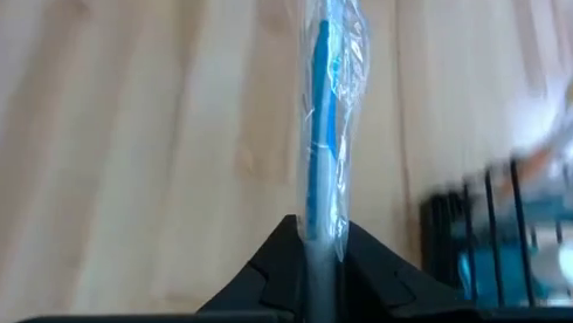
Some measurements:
### For this image, determine the depth of the surface at [506, 23]. Use meters.
0.405 meters.

### what is distance of the surface at [130, 32] to the camera
Use meters.
0.311 meters.

### Compute the depth of the surface at [170, 218] in camera coordinates. Use meters.
0.267 meters.

### So how far away from us is the surface at [0, 232] in this picture? Use meters.
0.242 meters.

